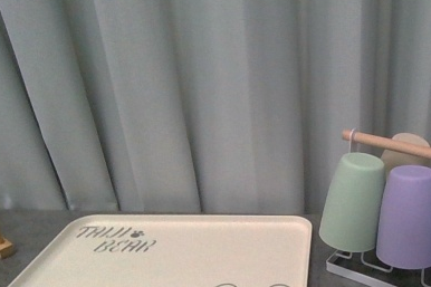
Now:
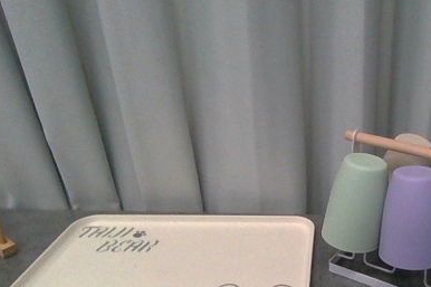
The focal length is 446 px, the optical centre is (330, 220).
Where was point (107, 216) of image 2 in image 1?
[105, 216]
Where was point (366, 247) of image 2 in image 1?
[364, 246]
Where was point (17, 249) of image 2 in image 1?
[14, 249]
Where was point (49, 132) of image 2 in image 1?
[47, 132]
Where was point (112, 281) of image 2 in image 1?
[109, 282]
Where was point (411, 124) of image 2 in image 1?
[409, 123]
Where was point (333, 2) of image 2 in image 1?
[330, 2]
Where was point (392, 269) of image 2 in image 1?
[389, 269]
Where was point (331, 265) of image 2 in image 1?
[328, 264]
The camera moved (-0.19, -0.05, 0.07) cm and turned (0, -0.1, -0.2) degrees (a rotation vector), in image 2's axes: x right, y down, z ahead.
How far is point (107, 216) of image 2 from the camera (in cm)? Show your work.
In image 1: (105, 216)
Lens distortion: small
Corrected for the turn = (105, 216) rotated by (0, 0.1, 0.2) degrees = (106, 215)
Shift in x = 106 - 107 = -1 px, too small to triangulate
Estimated depth ~ 72.3 cm
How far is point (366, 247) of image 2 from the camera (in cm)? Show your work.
In image 1: (364, 246)
Lens distortion: small
Corrected for the turn = (364, 246) rotated by (0, 0.1, 0.2) degrees = (365, 246)
Shift in x = 365 - 366 = -1 px, too small to triangulate
Estimated depth ~ 55.1 cm
